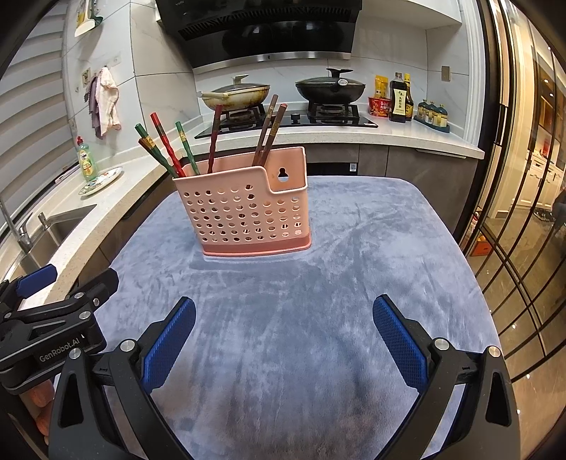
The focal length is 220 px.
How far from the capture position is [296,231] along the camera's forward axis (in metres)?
0.330

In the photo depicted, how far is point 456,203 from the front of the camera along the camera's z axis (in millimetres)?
844

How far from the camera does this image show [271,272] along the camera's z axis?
0.316 meters

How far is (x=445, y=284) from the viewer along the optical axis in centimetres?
25.5

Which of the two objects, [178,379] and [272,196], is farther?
[272,196]

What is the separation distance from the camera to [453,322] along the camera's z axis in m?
0.207

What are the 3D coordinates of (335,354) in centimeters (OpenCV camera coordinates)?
(5.6, 12.8, 21.3)

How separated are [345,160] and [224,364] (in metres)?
0.761

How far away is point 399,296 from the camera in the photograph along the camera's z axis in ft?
0.839

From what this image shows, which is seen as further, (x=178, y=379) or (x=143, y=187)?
(x=143, y=187)

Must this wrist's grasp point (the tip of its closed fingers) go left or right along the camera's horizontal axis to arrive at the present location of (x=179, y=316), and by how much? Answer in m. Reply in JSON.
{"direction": "left", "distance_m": 0.052}

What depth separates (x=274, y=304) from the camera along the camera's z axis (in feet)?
0.896

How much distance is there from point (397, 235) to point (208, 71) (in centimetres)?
132.9

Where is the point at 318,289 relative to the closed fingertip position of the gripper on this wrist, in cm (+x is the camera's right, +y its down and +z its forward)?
(4.4, 3.3, 15.4)

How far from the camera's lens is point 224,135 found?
0.771 metres

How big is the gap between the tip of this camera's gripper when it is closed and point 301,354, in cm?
13.0

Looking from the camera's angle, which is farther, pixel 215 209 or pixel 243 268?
pixel 243 268

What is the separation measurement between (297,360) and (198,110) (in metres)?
1.410

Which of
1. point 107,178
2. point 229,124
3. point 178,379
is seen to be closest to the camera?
point 178,379

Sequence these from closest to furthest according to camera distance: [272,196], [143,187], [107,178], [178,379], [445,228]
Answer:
[178,379] < [272,196] < [445,228] < [143,187] < [107,178]

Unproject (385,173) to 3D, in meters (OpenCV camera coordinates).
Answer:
(0.405, -0.257, 0.786)

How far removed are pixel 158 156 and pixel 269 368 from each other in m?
0.291

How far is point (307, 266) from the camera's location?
1.041 ft

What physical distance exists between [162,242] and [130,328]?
0.653ft

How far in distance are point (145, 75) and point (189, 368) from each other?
1016 millimetres

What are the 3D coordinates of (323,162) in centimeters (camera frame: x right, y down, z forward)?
(14.7, -28.0, 77.6)

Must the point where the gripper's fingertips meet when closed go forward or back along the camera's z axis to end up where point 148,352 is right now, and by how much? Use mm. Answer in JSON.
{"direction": "back", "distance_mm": 65}
